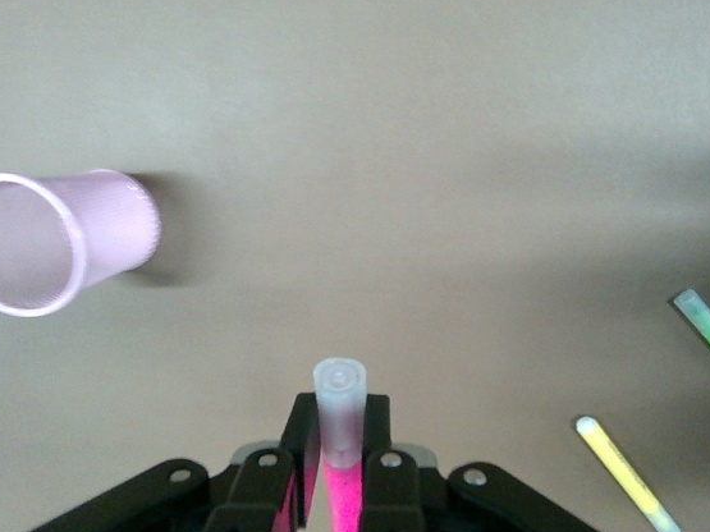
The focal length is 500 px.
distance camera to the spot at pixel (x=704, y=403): 0.378 metres
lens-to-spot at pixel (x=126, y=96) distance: 0.370 metres
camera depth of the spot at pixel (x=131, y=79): 0.366 metres
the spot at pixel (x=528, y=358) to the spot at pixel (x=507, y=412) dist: 0.050 metres
